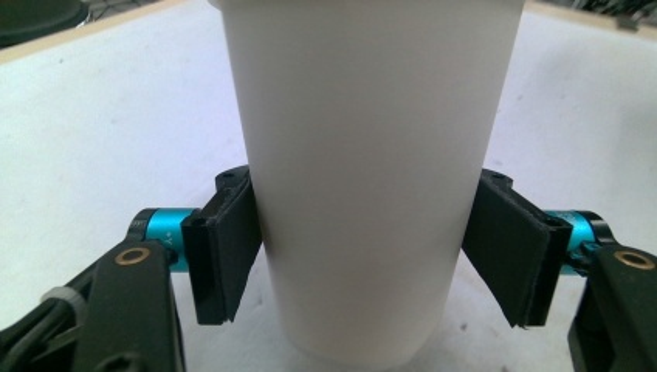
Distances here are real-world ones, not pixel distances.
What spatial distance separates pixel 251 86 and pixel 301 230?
3.2 centimetres

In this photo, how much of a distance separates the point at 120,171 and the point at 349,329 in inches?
5.59

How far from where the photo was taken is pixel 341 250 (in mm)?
74

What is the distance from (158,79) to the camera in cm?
22.8

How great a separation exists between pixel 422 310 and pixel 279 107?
0.07m

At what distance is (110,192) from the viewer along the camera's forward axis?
15.6cm

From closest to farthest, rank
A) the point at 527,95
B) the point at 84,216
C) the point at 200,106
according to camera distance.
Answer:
the point at 84,216 < the point at 200,106 < the point at 527,95

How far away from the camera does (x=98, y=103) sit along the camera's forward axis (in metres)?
0.20

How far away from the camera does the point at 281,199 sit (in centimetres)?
7.5

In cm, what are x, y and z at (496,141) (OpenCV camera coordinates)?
(10.2, -2.7, 20.3)

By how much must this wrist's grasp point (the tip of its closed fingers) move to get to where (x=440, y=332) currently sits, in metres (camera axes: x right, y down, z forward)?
(0.031, 0.045, 0.007)

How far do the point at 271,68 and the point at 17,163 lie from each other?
0.18 m

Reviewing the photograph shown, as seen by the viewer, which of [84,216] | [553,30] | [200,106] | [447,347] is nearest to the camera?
[447,347]

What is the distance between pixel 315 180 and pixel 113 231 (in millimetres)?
118

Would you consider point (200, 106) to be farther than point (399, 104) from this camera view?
Yes

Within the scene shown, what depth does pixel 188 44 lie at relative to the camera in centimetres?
26.8

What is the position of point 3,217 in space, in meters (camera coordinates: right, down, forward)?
(-0.139, 0.014, 0.143)

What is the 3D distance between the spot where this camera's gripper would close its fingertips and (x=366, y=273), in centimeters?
3.9

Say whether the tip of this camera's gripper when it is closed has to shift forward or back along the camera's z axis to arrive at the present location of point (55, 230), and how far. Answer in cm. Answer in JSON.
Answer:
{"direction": "forward", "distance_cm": 2.7}

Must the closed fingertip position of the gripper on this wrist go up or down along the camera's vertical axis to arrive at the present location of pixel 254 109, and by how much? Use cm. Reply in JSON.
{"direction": "up", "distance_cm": 2.3}

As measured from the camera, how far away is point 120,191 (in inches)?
6.20

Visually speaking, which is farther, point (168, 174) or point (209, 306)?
point (168, 174)

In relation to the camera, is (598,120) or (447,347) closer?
(447,347)

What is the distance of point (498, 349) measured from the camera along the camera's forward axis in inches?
4.62

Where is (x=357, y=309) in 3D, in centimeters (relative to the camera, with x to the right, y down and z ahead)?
(0.7, 3.1, 8.3)

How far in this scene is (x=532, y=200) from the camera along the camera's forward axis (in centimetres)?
17.0

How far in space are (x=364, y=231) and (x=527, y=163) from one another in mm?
162
